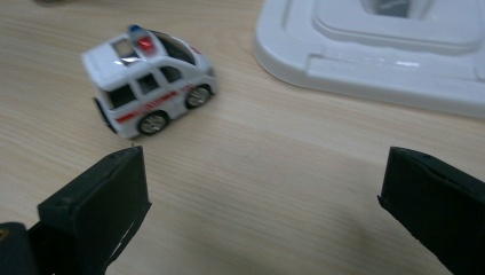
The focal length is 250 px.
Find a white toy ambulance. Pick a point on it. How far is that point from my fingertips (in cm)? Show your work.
Where the fingertips would meet: pixel (261, 151), depth ≈ 11.2 cm
White toy ambulance: pixel (150, 73), depth ≈ 11.4 cm
Ahead = object depth - fingertip depth = 11.4 - 11.2 = 0.2 cm
Right of the fingertips ≈ -5.1 cm
Down from the fingertips ≈ -3.6 cm
Distance = √(ahead² + right² + down²) = √(0.2² + (-5.1)² + (-3.6)²) = 6.2 cm
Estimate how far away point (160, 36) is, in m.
0.125
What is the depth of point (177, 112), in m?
0.136
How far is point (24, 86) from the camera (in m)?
0.163
